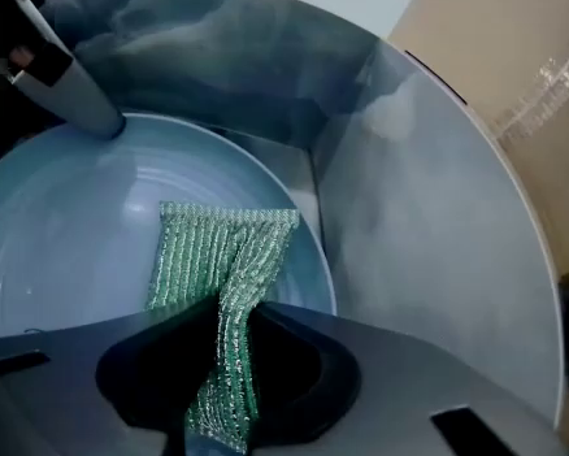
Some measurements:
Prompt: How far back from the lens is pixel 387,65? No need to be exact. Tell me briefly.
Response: About 10 cm.

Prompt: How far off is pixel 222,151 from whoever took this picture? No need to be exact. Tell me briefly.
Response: Maybe 12 cm.

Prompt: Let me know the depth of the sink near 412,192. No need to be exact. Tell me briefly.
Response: About 10 cm from the camera.

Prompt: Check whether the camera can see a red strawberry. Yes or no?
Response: no

